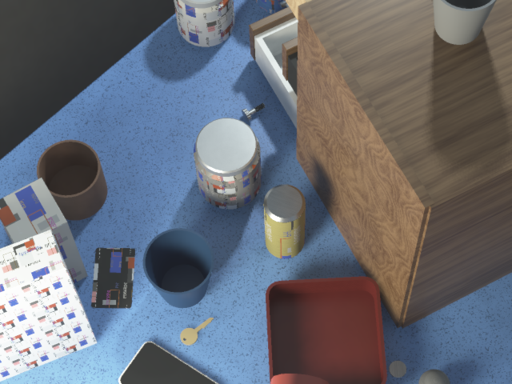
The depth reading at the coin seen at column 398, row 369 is 1.75 m.
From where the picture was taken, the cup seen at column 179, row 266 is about 1.81 m away.
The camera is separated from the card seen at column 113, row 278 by 1.81 m.
